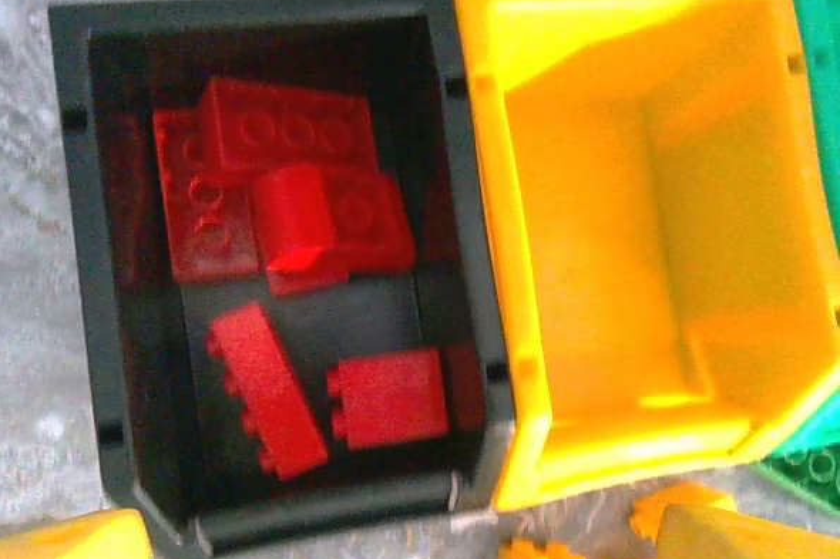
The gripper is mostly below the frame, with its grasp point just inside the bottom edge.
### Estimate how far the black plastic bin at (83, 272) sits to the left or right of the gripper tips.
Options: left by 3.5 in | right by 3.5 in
left by 3.5 in

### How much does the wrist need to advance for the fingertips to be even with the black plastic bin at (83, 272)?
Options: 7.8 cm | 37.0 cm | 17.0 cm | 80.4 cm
7.8 cm

